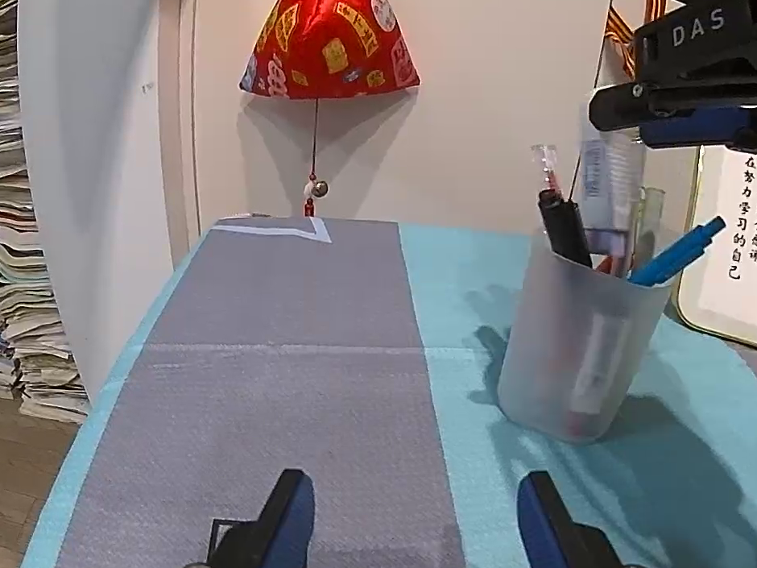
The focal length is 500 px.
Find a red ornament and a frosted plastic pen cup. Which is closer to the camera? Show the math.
Red ornament: pixel (332, 33), depth ≈ 37.6 cm
Frosted plastic pen cup: pixel (582, 324), depth ≈ 20.7 cm
Comparison: 20.7 < 37.6
Closer to the camera: frosted plastic pen cup
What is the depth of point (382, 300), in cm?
33.3
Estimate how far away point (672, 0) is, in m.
0.47
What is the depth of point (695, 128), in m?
0.17
